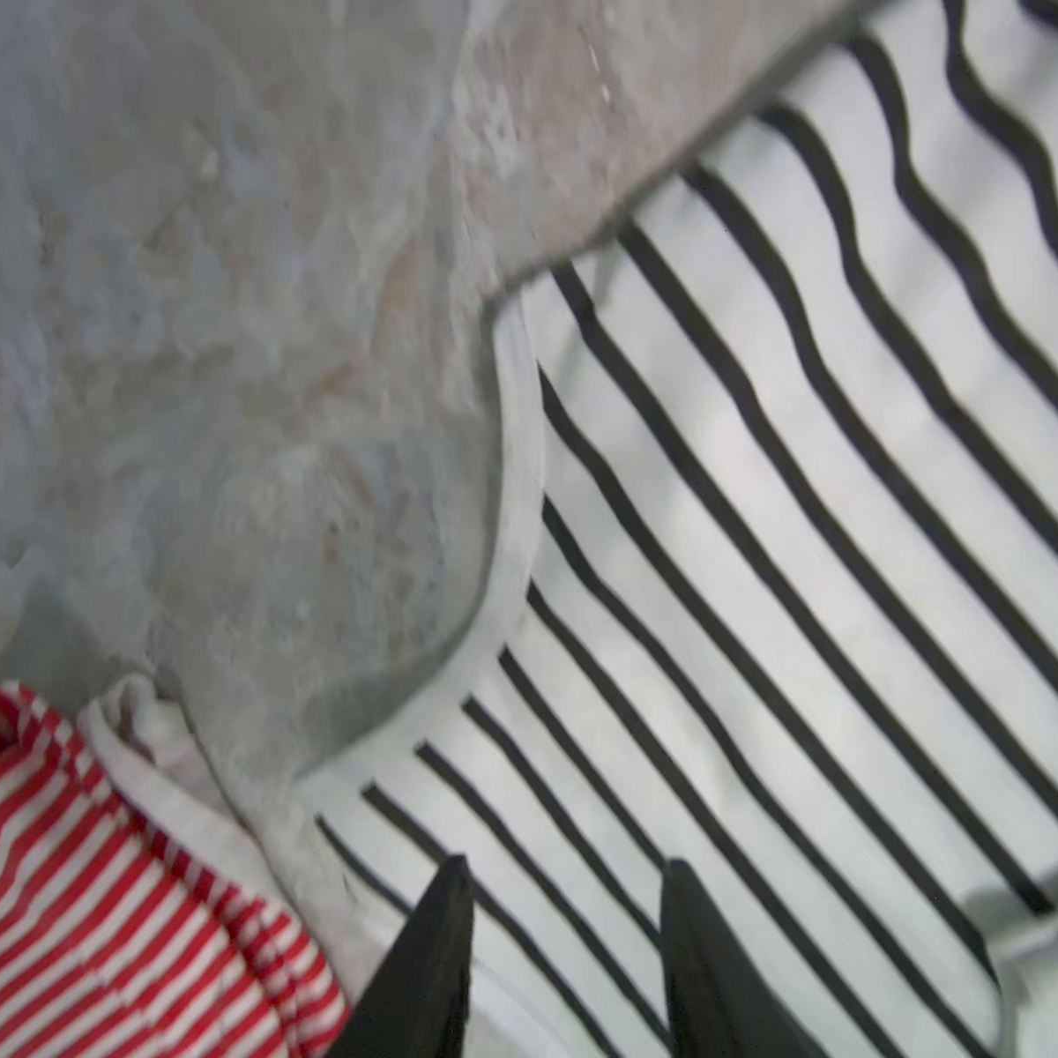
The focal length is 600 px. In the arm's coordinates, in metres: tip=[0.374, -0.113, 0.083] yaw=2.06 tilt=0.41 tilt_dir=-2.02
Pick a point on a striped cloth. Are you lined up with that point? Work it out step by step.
Striped cloth: at (953, 600)
Where the gripper would land: (623, 700)
Gap right in the picture ≈ 0.080 m
Gap up in the picture ≈ 0.031 m
Picture right, in the arm's axes = (cos(yaw), sin(yaw)) = (cos(2.06), sin(2.06)) = (-0.470, 0.883)
Picture up, in the arm's axes = (-sin(yaw), cos(yaw)) = (-0.883, -0.470)
Move = gap right · picture right + gap up · picture up = 0.080 · (-0.470, 0.883) + 0.031 · (-0.883, -0.470) = (-0.065, 0.056) m
Target = tip + move = (0.374, -0.113) + (-0.065, 0.056) = (0.309, -0.057) m
Distance to move = √((-0.065)² + 0.056²) = 0.086 m
Lined up (within 0.02 m)? 0.086 ≥ 0.02, so no
